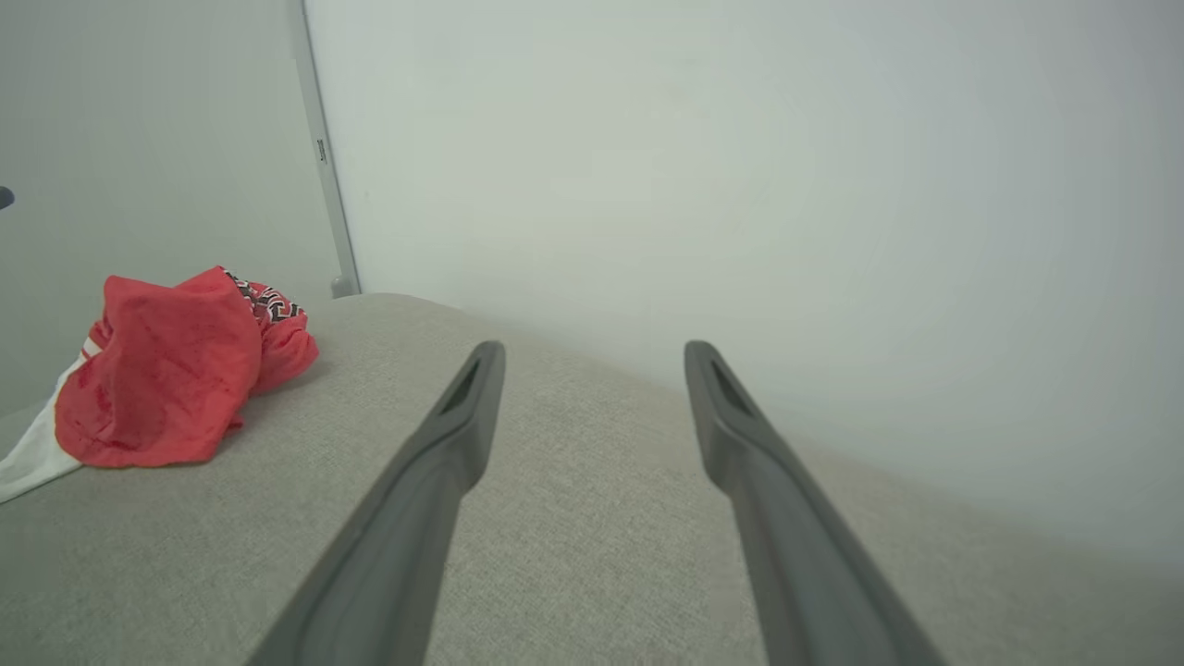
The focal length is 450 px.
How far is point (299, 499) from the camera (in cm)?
27.2
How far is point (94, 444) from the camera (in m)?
0.29
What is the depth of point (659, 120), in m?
0.49
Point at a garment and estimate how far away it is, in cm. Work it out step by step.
Position in the image: (167, 369)
Edge pixels: (130, 278), (167, 464)
Size in the image = sqrt((167 - 130)^2 + (464 - 278)^2) = 190 px
True size ≈ 13.4 cm
Depth = focal length * true size / size in the image = 450 * 13.4 / 190 = 31.7 cm
